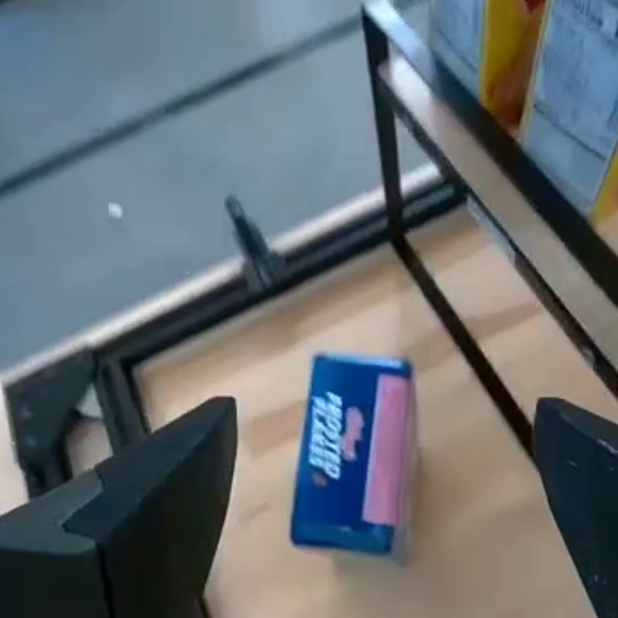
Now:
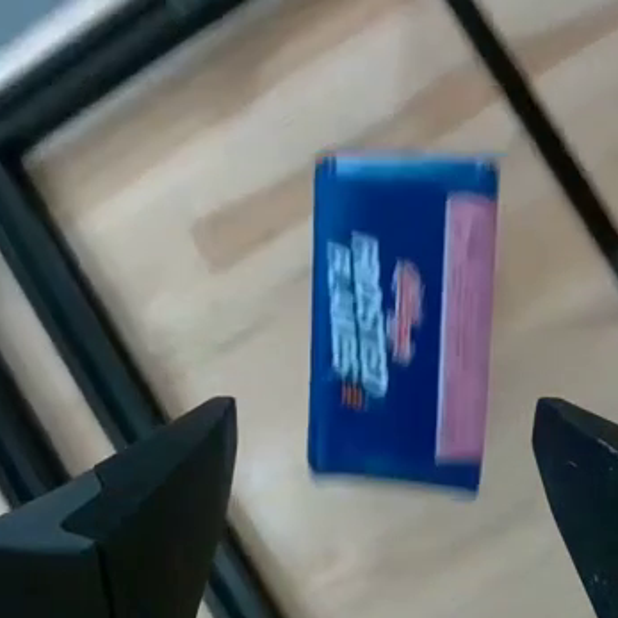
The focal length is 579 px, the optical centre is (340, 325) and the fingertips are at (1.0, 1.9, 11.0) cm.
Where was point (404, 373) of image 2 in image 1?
[349, 466]
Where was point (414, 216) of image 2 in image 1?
[360, 383]
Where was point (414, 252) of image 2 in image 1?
[359, 403]
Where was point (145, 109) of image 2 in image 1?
[219, 347]
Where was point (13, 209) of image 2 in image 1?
[121, 400]
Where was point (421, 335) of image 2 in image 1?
[360, 446]
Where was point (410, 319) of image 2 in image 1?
[354, 437]
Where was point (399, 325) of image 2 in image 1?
[348, 440]
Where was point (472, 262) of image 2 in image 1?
[391, 411]
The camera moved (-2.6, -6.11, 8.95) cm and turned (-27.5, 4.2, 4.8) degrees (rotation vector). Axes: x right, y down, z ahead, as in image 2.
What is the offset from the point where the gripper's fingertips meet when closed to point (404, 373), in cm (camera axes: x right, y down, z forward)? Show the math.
Same point in image 1: (349, 466)
Lens distortion: small
Corrected for the turn = (349, 466) rotated by (27.5, -4.2, -4.8) degrees = (306, 183)
Disparity in y = 183 - 373 = -190 px
Pixels from centre = 183 - 325 = -142 px
Depth = (focal length * move down - pixels from centre * move ahead) / disparity = (579 * (-6.11) - (-142) * 8.95) / (-190) = (-3537.69 - (-1270.9)) / (-190) = -2266.79 / (-190) = 11.9 cm
Right of the camera = (x - centre x) * depth / focal length = (404 - 340) * 11.9 / 579 = 1.3 cm
Down from the camera = (y - centre y) * depth / focal length = (373 - 325) * 11.9 / 579 = 1.0 cm
Offset = (right, down, depth) - fingertips = (1.3, 1.0, 11.9) - (1.0, 1.9, 11.0) = (0.3, -0.9, 0.9) cm
Between the fingers? maybe
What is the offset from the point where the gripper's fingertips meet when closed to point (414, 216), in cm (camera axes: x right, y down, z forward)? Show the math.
Same point in image 1: (360, 383)
Lens distortion: small
Corrected for the turn = (360, 383) rotated by (27.5, -4.2, -4.8) degrees = (309, 94)
Disparity in y = 94 - 216 = -122 px
Pixels from centre = 94 - 325 = -231 px
Depth = (focal length * move down - pixels from centre * move ahead) / disparity = (579 * (-6.11) - (-231) * 8.95) / (-122) = (-3537.69 - (-2067.45)) / (-122) = -1470.24 / (-122) = 12.1 cm
Right of the camera = (x - centre x) * depth / focal length = (414 - 340) * 12.1 / 579 = 1.5 cm
Down from the camera = (y - centre y) * depth / focal length = (216 - 325) * 12.1 / 579 = -2.3 cm
Offset = (right, down, depth) - fingertips = (1.5, -2.3, 12.1) - (1.0, 1.9, 11.0) = (0.5, -4.2, 1.1) cm
Between the fingers? no
